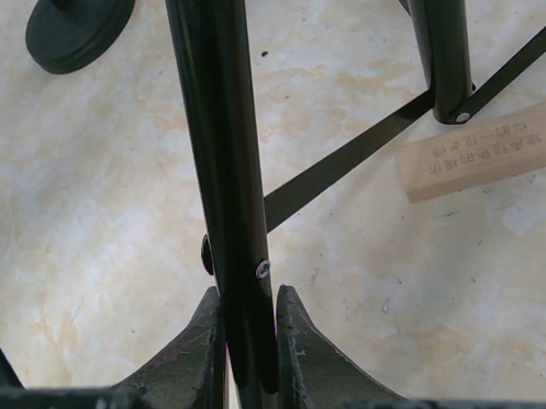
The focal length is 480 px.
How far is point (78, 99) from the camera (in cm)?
37.3
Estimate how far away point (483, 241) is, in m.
0.213
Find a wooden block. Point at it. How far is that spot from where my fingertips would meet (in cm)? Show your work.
Where the fingertips would meet: at (259, 297), depth: about 14.9 cm
Wooden block: at (525, 140), depth: about 20.7 cm
Forward = object depth - fingertip depth = 20.7 - 14.9 = 5.8 cm
Right of the fingertips: about 11.5 cm
Down from the fingertips: about -6.0 cm
Total distance = sqrt(forward^2 + right^2 + down^2) = sqrt(5.8^2 + 11.5^2 + (-6.0)^2) = 14.2 cm
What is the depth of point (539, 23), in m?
0.236
